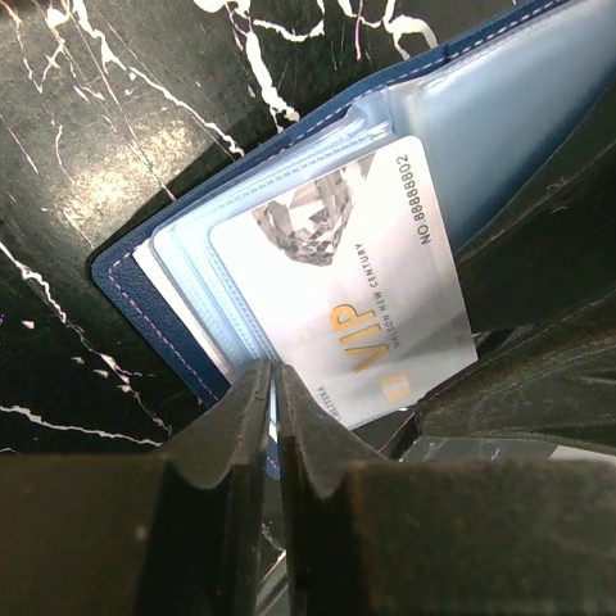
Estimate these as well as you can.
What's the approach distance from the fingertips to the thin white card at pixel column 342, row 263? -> 0.011 meters from the fingertips.
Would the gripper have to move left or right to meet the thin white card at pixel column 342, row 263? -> Looks like right.
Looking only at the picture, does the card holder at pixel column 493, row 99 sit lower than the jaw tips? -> No.
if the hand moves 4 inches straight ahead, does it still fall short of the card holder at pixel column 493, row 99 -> no
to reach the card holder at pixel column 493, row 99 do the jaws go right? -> yes
